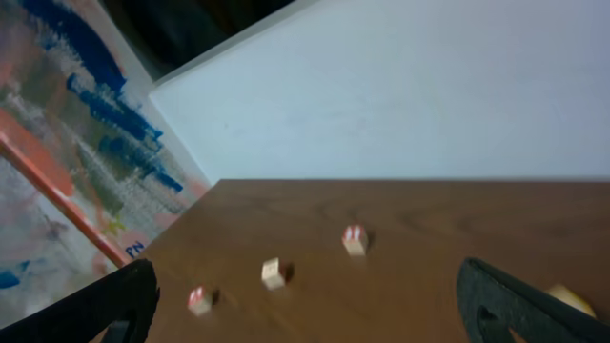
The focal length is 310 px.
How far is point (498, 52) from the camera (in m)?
0.43
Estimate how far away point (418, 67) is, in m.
0.50
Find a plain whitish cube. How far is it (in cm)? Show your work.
Pixel: (272, 275)
Opposite edges: (267, 261), (276, 288)
Size in pixels = √((276 − 267)² + (288 − 261)²) = 28 px
Real size ≈ 4.6 cm
Depth = focal length × real size / size in pixels = 310 × 4.6 / 28 = 50.9 cm
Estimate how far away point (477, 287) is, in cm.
8.0
